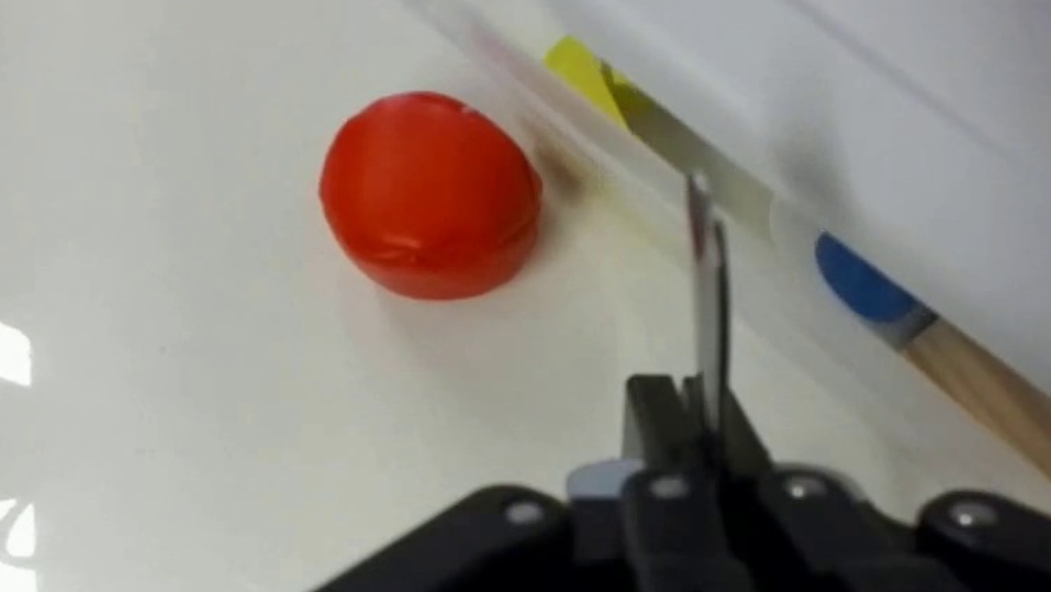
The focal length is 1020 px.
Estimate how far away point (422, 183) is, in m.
0.26
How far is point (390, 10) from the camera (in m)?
0.31
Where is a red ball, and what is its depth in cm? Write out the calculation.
Pixel: (428, 191)
Opposite edges: (349, 118), (511, 279)
Span in pixels = √((511 − 349)² + (279 − 118)²) = 228 px
Physical span ≈ 6.1 cm
Distance = focal length × physical span / span in pixels = 1020 × 6.1 / 228 = 27.3 cm
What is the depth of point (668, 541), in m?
0.11
